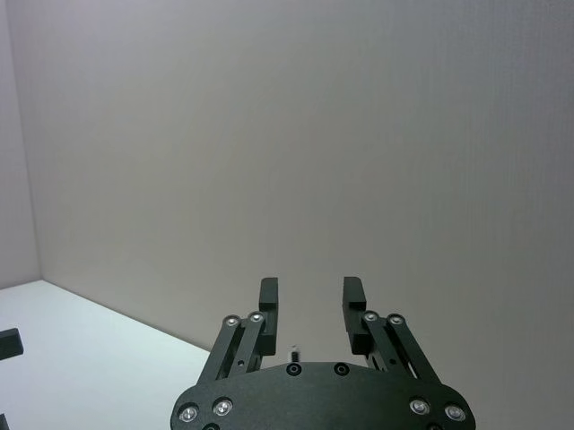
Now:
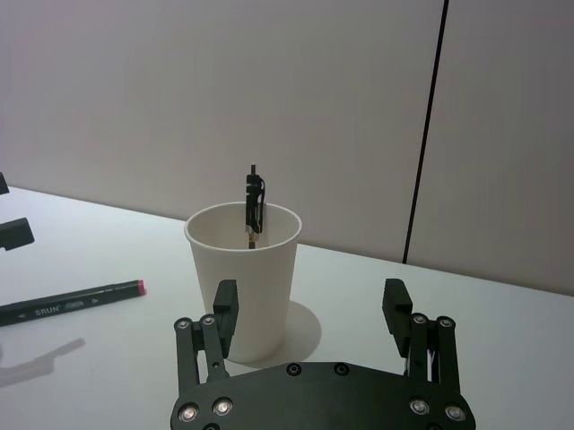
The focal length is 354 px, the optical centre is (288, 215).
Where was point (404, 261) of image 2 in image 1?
out of view
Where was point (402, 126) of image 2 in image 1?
[550, 276]
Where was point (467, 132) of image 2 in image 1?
out of view
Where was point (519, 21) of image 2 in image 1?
out of view
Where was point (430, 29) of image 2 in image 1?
out of view
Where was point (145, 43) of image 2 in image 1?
[217, 168]
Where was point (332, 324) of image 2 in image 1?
out of view
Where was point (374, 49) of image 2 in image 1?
[494, 170]
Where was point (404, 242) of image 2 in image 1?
out of view
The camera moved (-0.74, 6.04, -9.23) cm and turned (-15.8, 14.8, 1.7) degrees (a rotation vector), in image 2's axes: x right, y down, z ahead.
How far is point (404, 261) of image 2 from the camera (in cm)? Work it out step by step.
Match in image 1: out of view, so can't triangulate
Depth by eye ≈ 44.1 cm
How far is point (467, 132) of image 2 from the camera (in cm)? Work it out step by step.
Match in image 1: out of view, so can't triangulate
Depth by eye ≈ 36.0 cm
